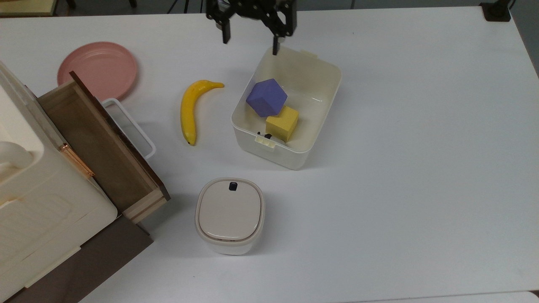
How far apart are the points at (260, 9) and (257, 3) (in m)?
0.009
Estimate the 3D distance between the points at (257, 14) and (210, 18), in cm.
8.9
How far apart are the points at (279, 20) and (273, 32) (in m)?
0.023
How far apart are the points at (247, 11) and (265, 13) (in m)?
0.031
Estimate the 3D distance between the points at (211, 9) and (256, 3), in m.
0.084
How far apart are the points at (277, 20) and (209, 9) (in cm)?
11.4
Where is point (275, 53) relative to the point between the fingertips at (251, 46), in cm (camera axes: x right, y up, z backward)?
4.3, -1.7, 1.8
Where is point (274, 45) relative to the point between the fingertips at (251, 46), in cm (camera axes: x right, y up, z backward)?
4.0, -0.7, 3.0
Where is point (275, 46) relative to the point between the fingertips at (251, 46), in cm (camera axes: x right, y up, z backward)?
4.3, -0.8, 2.9
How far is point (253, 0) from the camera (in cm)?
58.0
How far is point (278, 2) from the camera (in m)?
0.575
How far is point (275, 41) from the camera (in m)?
0.624
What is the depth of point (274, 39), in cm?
62.3
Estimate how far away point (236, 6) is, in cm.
58.8
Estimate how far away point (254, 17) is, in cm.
60.1
